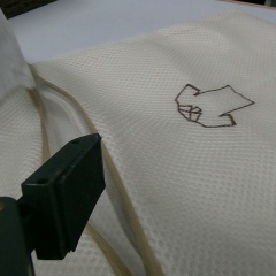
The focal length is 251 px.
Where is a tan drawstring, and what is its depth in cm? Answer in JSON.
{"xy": [120, 183], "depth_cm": 14.0}
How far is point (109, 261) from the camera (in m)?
0.122
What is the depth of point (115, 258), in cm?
12.5
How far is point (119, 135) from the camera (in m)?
0.176
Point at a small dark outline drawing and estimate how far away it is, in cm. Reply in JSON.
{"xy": [212, 105], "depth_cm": 21.2}
